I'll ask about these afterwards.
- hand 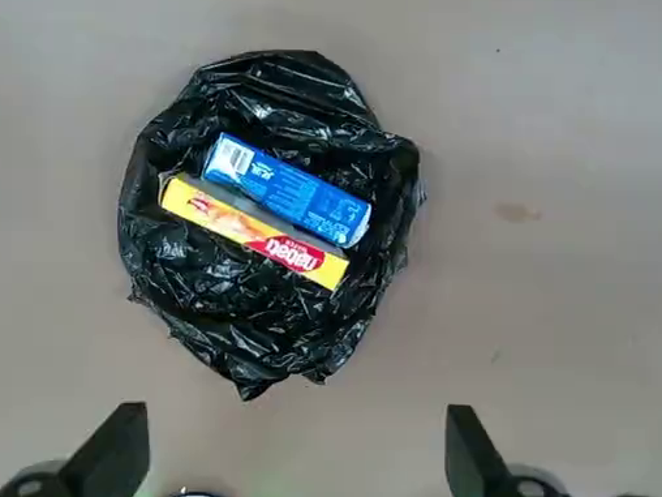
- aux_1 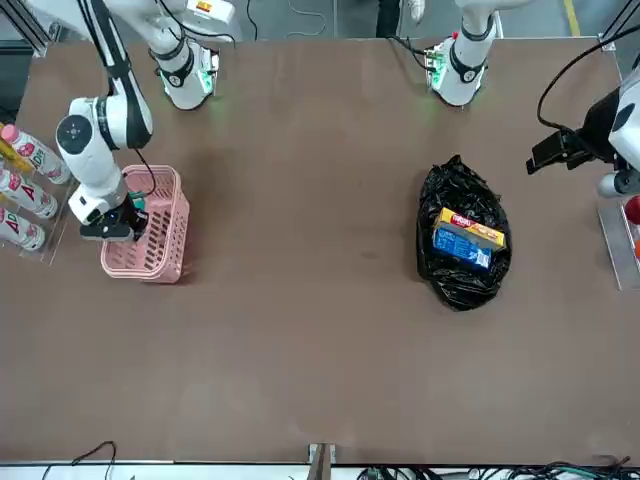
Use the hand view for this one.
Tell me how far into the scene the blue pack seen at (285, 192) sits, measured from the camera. 53.3 centimeters
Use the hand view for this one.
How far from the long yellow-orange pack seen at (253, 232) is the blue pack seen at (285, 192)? 5.8 centimeters
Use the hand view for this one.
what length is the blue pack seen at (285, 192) 18.5 centimeters
